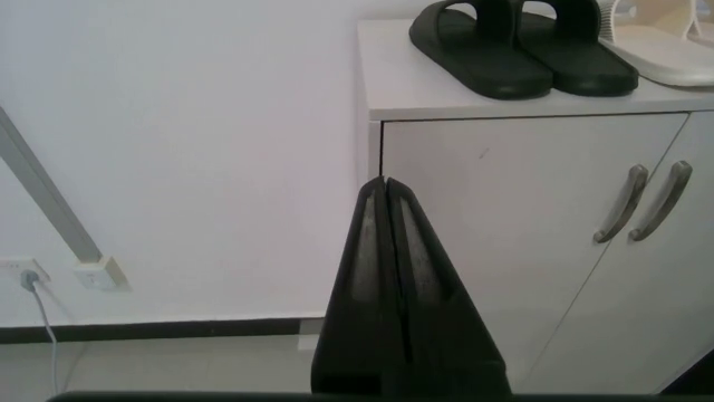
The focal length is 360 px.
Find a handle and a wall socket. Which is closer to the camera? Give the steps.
Handle: at (681, 173), depth: about 28.6 cm
Wall socket: at (16, 264), depth: about 66.4 cm
Depths: 28.6 < 66.4
Answer: handle
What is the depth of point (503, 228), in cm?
32.0
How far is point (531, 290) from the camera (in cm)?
38.5
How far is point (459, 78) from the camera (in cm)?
27.5
